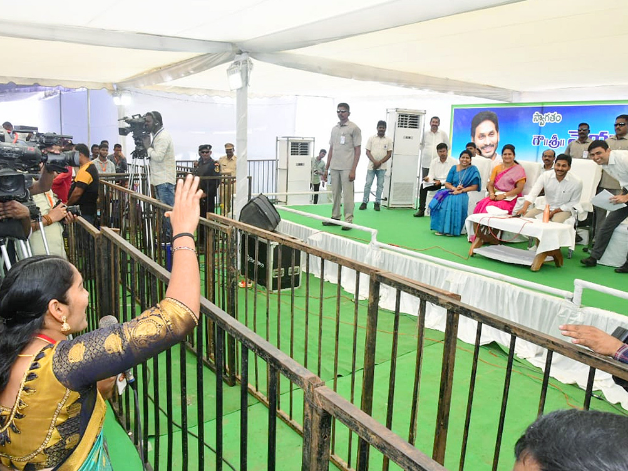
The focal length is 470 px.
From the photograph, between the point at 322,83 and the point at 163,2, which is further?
the point at 322,83

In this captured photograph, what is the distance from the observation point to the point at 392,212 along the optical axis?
9241mm

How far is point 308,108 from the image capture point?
1499 centimetres

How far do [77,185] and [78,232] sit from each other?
4.61 ft

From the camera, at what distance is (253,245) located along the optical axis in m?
5.91

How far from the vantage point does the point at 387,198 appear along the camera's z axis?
9703mm

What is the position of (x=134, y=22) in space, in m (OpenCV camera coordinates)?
(-1.70, -2.02, 4.43)

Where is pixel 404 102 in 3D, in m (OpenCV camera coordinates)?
(2.33, -3.44, 12.22)

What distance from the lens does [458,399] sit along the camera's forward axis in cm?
346

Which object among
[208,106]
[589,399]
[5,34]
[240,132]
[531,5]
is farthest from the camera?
[208,106]

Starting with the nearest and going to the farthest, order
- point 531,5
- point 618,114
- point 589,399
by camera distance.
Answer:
point 589,399, point 531,5, point 618,114

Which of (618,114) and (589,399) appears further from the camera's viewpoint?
(618,114)

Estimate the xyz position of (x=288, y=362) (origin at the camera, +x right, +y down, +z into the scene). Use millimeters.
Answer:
(-63, 319, 1178)

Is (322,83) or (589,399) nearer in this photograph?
(589,399)

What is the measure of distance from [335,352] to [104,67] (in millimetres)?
6748

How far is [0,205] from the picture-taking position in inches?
90.4

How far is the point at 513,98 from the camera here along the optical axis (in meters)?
10.0

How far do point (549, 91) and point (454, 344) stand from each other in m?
9.22

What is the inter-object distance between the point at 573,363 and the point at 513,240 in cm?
350

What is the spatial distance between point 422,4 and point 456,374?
2.88m

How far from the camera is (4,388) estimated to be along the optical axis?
3.80ft

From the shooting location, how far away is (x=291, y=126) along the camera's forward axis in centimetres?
1499

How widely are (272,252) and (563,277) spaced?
11.0 feet
